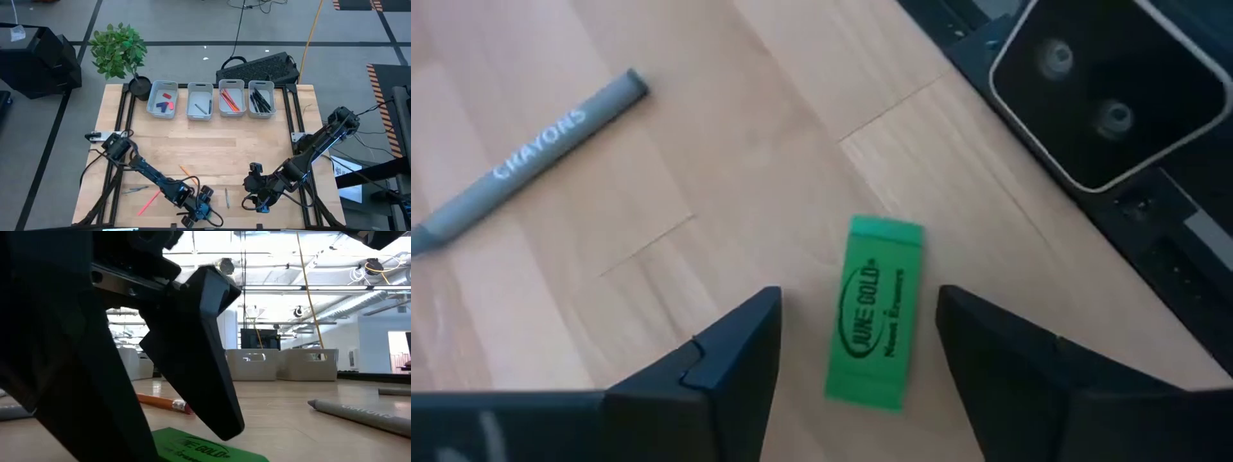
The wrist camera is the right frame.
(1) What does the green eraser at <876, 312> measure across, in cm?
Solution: 1.9 cm
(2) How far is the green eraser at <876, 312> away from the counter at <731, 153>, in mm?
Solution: 59 mm
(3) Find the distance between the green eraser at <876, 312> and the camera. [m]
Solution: 0.102 m
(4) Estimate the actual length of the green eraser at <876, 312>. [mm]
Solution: 46 mm
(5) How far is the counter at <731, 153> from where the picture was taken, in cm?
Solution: 11.7 cm
